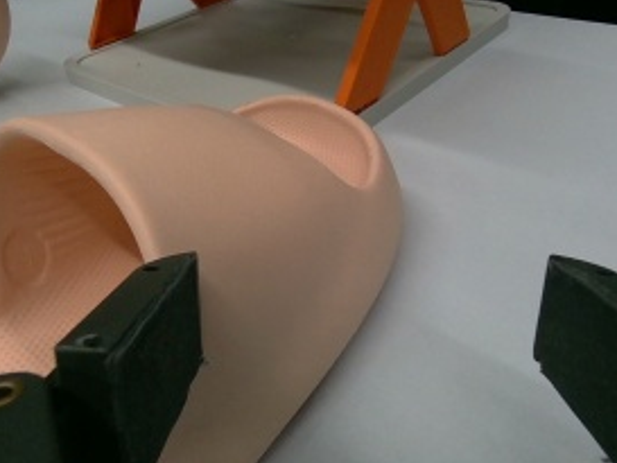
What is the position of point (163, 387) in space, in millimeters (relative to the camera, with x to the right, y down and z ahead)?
(-22, 24, 75)

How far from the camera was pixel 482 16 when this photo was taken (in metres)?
0.369

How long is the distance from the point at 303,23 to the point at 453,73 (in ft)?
0.442

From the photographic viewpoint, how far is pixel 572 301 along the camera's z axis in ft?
0.284

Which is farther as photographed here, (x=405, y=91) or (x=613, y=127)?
(x=405, y=91)

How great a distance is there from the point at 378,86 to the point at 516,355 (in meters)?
0.164

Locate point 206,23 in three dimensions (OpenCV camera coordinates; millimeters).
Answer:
(-83, -171, 410)

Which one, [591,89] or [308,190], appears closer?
[308,190]

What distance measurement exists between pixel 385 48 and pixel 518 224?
4.61 inches

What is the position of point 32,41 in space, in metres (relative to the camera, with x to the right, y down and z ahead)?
(-0.247, -0.170, 0.448)

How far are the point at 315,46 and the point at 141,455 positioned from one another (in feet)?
1.081

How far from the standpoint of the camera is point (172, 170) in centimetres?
11.8

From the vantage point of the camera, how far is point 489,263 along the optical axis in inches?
7.43

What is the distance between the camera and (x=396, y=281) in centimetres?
18.5

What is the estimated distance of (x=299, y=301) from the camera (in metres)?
0.133

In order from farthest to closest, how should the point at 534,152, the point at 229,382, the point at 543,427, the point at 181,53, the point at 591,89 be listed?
the point at 181,53 → the point at 591,89 → the point at 534,152 → the point at 543,427 → the point at 229,382

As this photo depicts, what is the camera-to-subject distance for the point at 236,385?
11.6 centimetres

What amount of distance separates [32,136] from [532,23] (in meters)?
0.381

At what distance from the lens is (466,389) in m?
0.148

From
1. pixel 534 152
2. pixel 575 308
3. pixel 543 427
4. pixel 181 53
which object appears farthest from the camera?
pixel 181 53

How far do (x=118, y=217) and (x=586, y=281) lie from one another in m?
0.151

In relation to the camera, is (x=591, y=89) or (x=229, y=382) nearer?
(x=229, y=382)

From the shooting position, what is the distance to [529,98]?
0.948ft
